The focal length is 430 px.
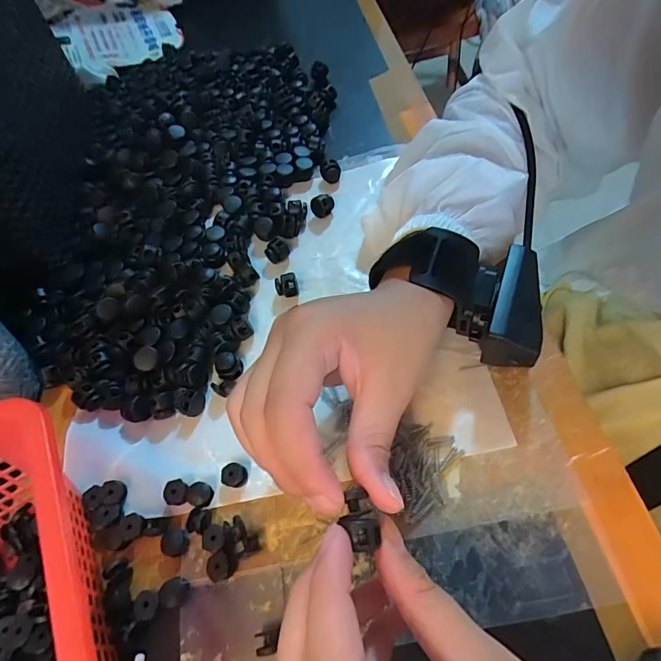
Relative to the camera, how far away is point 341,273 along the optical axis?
0.319 meters

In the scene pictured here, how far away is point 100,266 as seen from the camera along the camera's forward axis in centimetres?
34.3

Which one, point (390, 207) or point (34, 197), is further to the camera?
point (34, 197)

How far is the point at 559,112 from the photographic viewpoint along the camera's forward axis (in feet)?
0.892

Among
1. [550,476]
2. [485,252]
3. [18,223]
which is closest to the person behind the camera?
[550,476]

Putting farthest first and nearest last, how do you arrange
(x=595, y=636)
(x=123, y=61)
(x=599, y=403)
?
(x=123, y=61) → (x=599, y=403) → (x=595, y=636)

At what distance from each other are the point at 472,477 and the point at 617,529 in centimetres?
7.1

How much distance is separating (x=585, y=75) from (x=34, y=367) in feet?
1.330

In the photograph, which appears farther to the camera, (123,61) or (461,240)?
(123,61)

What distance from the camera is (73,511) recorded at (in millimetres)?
233

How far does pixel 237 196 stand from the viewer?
35.7 cm

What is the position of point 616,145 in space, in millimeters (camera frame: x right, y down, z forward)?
(177, -115, 264)

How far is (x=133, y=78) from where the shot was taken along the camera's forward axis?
1.609 feet

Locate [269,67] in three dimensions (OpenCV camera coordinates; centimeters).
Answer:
(-6.6, -28.4, 46.0)

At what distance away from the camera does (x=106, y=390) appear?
28.1 cm

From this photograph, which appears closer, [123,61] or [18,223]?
[18,223]

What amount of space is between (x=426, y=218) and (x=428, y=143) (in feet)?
0.246

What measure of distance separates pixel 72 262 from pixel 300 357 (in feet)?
0.907

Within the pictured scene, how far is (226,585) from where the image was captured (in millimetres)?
225

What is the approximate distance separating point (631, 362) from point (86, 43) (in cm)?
70.2

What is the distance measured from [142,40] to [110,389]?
506mm

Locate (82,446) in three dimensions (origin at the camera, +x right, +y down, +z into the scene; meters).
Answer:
(-0.159, 0.075, 0.273)

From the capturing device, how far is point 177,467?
26.1 cm
